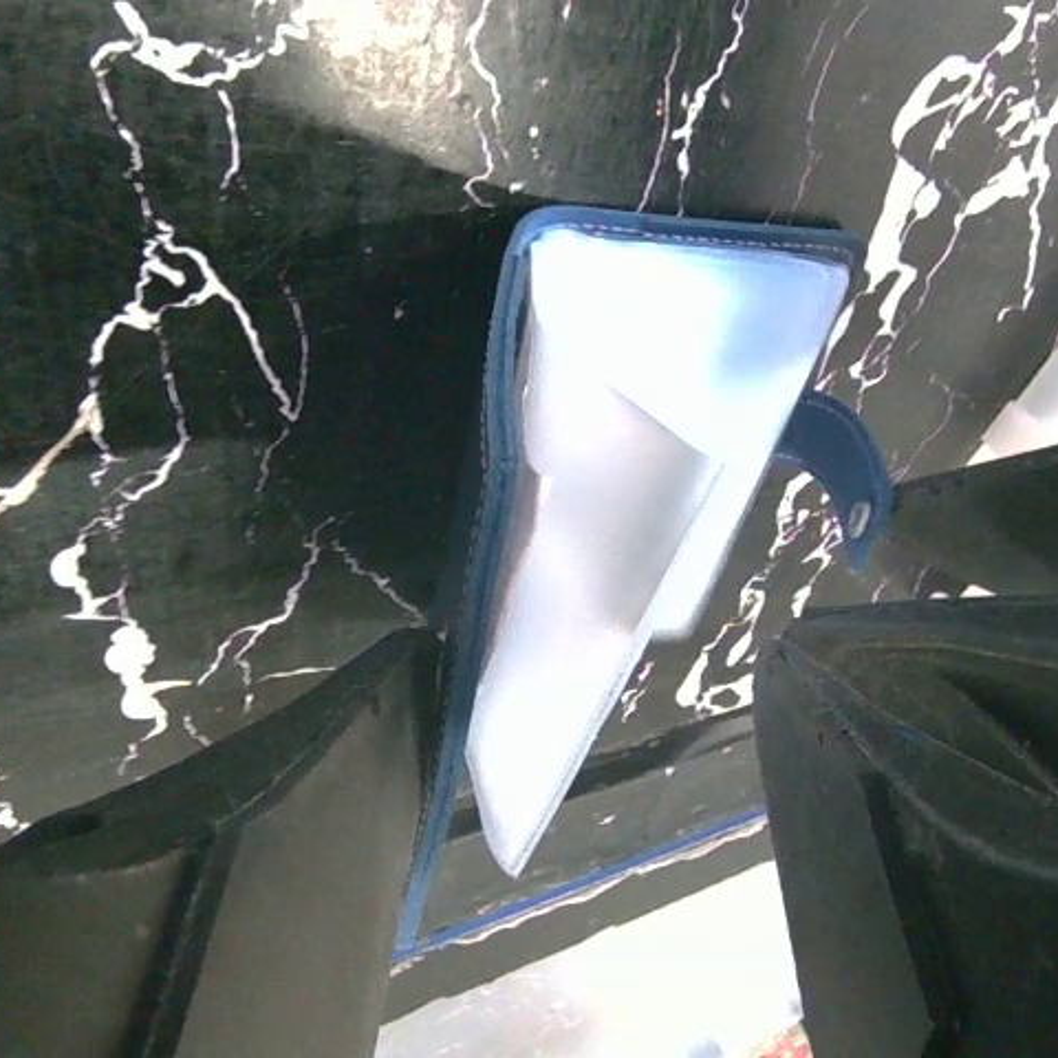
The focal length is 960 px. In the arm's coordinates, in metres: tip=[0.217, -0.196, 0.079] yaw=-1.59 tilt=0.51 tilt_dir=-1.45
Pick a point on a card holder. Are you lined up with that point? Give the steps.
Card holder: pixel (664, 314)
Spot straight below the gripper: (567, 619)
Offset right in the image ≈ 0.044 m
Offset up in the image ≈ 0.019 m
Image right, in the arm's axes = (cos(yaw), sin(yaw)) = (cos(-1.59), sin(-1.59)) = (-0.019, -1.000)
Image up, in the arm's axes = (-sin(yaw), cos(yaw)) = (1.000, -0.019)
Move = offset right × image right + offset up × image up = 0.044 × (-0.019, -1.000) + 0.019 × (1.000, -0.019) = (0.018, -0.044) m
Goal = tip + move = (0.217, -0.196) + (0.018, -0.044) = (0.235, -0.240) m
Distance to move = √(0.018² + (-0.044)²) = 0.048 m
Lined up (within 0.02 m)? 0.048 ≥ 0.02, so no
